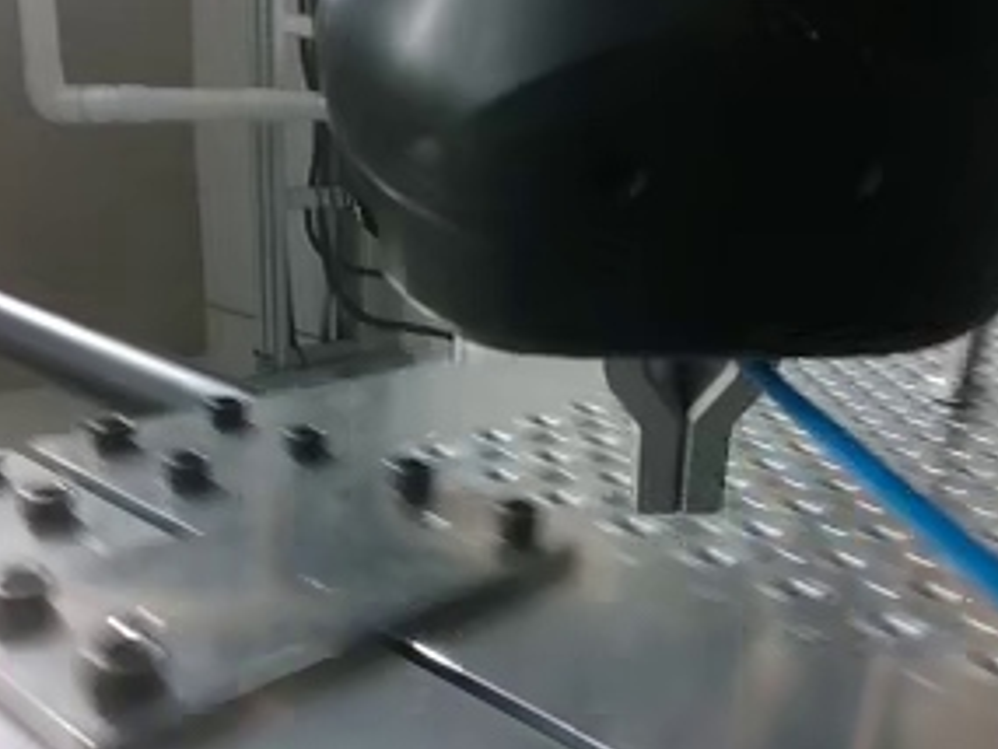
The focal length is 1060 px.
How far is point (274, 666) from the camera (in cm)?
15.6
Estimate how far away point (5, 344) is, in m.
0.45
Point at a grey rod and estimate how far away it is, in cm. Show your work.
Position in the image: (85, 362)
Opposite edges: (26, 367), (48, 312)
Span in the image = √((48 − 26)² + (367 − 312)²) = 59 px
Actual span ≈ 2.5 cm
Distance from the camera = focal length × actual span ÷ span in the image = 1060 × 2.5 ÷ 59 = 44.9 cm
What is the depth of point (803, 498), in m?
0.26
